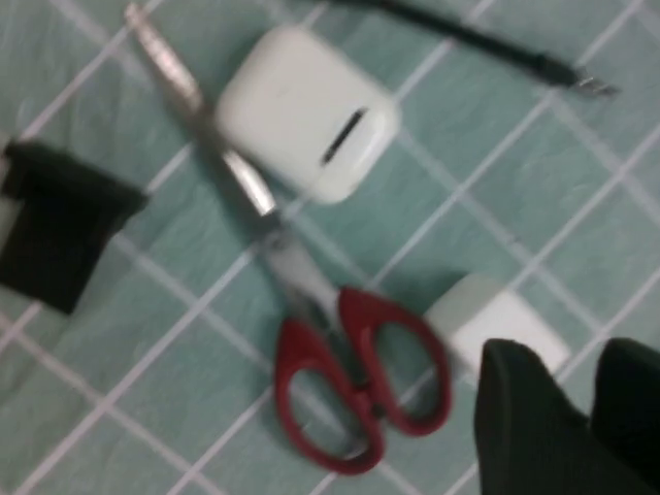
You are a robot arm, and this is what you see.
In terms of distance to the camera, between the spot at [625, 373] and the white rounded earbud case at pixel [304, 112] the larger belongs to the white rounded earbud case at pixel [304, 112].
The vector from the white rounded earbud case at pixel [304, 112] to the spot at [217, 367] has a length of 0.092 m.
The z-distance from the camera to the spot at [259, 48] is 0.199 m.
